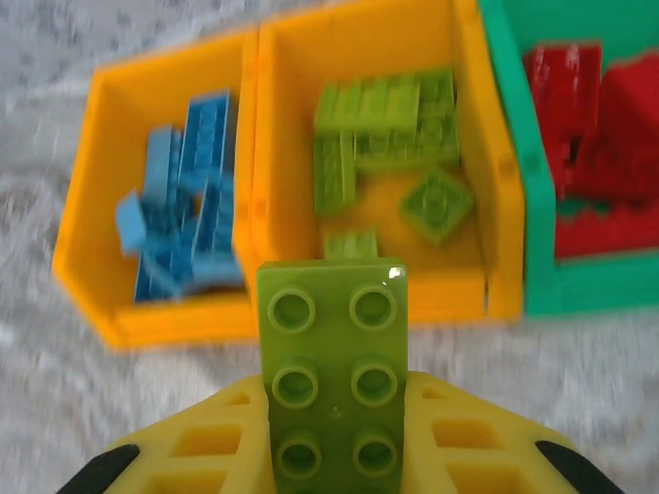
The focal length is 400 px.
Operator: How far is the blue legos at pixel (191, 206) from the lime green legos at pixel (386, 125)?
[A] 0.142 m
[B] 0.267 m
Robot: A
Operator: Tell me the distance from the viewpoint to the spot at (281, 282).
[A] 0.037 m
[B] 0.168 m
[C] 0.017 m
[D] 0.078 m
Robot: D
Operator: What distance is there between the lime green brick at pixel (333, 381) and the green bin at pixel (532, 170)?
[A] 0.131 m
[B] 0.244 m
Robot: A
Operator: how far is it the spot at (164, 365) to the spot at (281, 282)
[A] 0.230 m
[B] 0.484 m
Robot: A
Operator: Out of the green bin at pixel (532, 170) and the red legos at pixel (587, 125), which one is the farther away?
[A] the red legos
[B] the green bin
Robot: A
